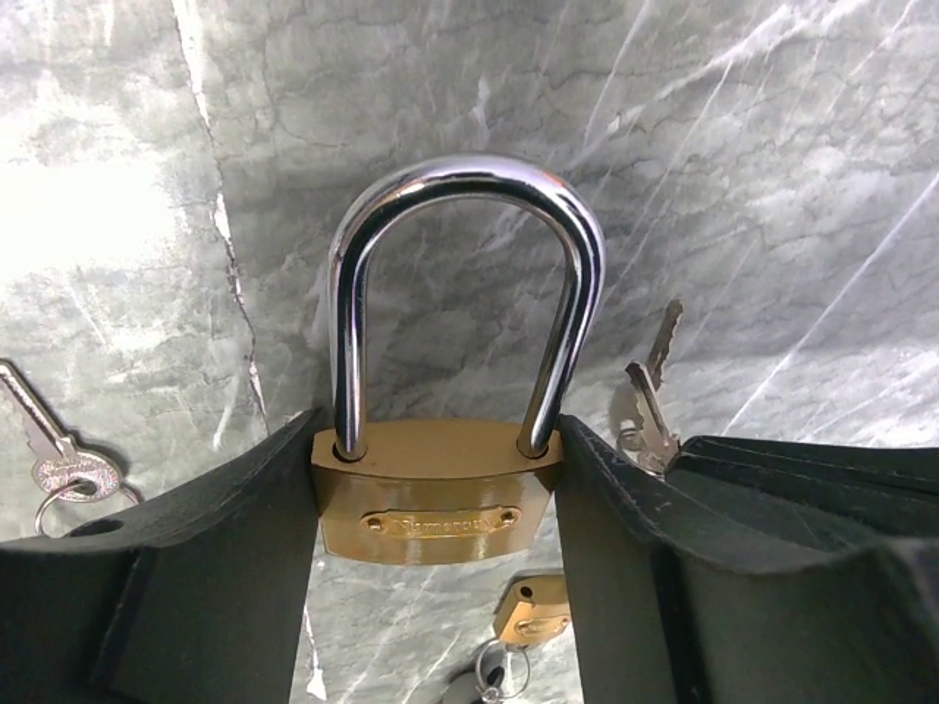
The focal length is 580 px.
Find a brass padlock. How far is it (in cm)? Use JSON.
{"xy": [445, 490], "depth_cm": 12.2}
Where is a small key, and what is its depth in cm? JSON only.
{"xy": [63, 462], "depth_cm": 13.9}
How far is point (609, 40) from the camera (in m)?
0.12
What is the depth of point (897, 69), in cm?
13.4
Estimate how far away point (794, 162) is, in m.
0.14
